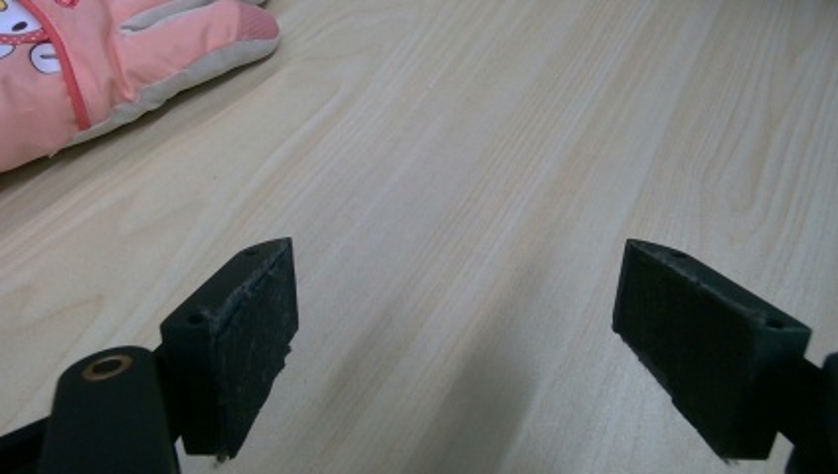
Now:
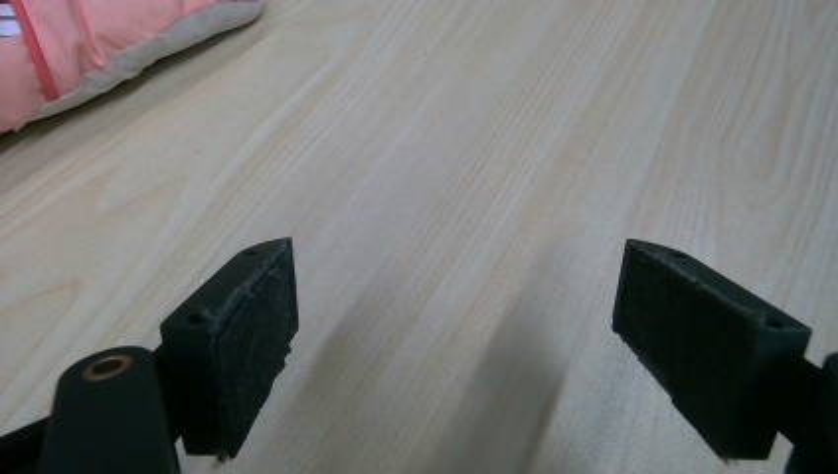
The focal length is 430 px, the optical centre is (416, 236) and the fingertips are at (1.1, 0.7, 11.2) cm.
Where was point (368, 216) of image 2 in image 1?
[371, 241]
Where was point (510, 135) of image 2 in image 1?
[506, 167]
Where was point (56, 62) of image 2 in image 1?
[90, 95]
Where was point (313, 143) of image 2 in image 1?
[321, 171]
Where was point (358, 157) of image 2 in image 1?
[363, 185]
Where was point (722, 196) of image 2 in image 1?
[703, 228]
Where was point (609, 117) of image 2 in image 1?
[599, 151]
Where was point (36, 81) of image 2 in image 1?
[71, 113]
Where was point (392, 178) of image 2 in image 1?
[394, 206]
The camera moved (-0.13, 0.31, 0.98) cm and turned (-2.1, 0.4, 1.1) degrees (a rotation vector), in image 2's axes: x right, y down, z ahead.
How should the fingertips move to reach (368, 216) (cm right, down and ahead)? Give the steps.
Match in image 1: (371, 241)
Lens distortion: small
Without the rotation = (371, 241) rotated by (2.1, -0.4, -1.1) degrees = (368, 226)
Disparity in y = 226 - 216 = 10 px
Pixels from centre = 226 - 236 = -10 px
Depth = (focal length * move down - pixels from centre * move ahead) / disparity = (430 * 0.31 - (-10) * 0.98) / 10 = (133.3 - (-9.8)) / 10 = 143.1 / 10 = 14.3 cm
Right of the camera = (x - centre x) * depth / focal length = (368 - 416) * 14.3 / 430 = -1.6 cm
Down from the camera = (y - centre y) * depth / focal length = (216 - 236) * 14.3 / 430 = -0.7 cm
Offset = (right, down, depth) - fingertips = (-1.6, -0.7, 14.3) - (1.1, 0.7, 11.2) = (-2.7, -1.4, 3.1) cm
Between the fingers? no
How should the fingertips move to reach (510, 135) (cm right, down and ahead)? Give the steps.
Match in image 1: (506, 167)
Lens distortion: small
Without the rotation = (506, 167) rotated by (2.1, -0.4, -1.1) degrees = (502, 149)
Disparity in y = 149 - 135 = 14 px
Pixels from centre = 149 - 236 = -87 px
Depth = (focal length * move down - pixels from centre * move ahead) / disparity = (430 * 0.31 - (-87) * 0.98) / 14 = (133.3 - (-85.26)) / 14 = 218.56 / 14 = 15.6 cm
Right of the camera = (x - centre x) * depth / focal length = (510 - 416) * 15.6 / 430 = 3.4 cm
Down from the camera = (y - centre y) * depth / focal length = (135 - 236) * 15.6 / 430 = -3.7 cm
Offset = (right, down, depth) - fingertips = (3.4, -3.7, 15.6) - (1.1, 0.7, 11.2) = (2.3, -4.4, 4.4) cm
Between the fingers? no
